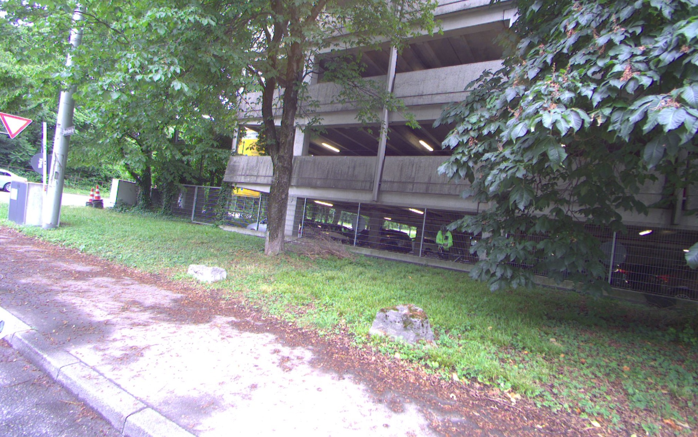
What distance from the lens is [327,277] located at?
23.0 ft

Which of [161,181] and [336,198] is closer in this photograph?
[336,198]

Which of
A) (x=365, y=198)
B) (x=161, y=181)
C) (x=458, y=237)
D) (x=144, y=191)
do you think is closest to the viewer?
(x=365, y=198)

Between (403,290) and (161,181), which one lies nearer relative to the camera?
(403,290)

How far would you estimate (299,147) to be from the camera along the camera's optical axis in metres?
14.7

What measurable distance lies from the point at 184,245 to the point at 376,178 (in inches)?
252

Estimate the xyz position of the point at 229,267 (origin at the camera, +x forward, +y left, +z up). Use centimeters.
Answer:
(748, 252, -79)

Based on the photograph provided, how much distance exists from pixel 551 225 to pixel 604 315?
265cm

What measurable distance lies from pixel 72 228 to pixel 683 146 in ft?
44.3

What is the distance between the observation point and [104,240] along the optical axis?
946 centimetres

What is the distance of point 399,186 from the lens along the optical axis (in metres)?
12.1

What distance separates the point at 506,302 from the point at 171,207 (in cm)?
1792

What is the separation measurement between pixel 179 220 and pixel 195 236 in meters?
7.05

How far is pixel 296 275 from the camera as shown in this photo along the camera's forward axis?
7.01 meters

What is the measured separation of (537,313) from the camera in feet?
18.8

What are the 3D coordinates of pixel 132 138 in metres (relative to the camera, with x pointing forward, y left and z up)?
(17.57, 10.66, 4.25)

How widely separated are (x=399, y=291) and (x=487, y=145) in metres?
3.01

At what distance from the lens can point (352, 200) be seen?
43.6ft

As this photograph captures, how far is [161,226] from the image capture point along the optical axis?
14087 millimetres

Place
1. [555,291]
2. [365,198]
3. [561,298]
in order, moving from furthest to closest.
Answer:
1. [365,198]
2. [555,291]
3. [561,298]

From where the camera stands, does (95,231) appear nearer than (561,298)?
No

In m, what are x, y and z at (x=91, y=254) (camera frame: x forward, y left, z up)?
(7.67, 5.55, -0.55)

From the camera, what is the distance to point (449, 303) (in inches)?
233
